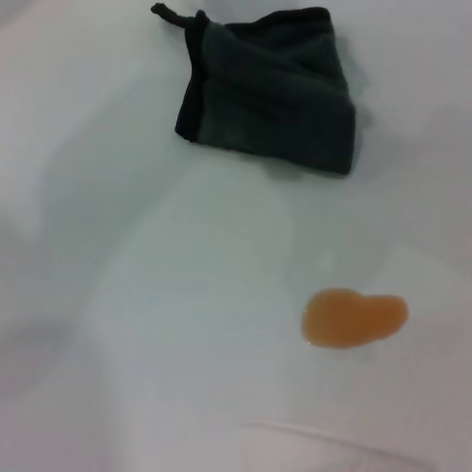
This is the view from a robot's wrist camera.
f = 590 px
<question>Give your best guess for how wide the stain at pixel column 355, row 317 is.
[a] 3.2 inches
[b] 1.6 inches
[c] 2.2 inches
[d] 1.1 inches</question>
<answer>d</answer>
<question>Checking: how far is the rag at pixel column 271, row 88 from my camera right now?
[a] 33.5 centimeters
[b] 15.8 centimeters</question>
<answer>a</answer>
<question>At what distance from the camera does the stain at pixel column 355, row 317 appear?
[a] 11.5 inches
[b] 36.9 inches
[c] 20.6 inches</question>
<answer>a</answer>
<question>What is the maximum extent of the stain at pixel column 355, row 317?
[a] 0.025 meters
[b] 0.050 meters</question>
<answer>b</answer>
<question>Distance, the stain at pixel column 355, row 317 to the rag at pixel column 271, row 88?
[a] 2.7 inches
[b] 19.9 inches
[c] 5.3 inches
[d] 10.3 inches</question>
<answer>c</answer>
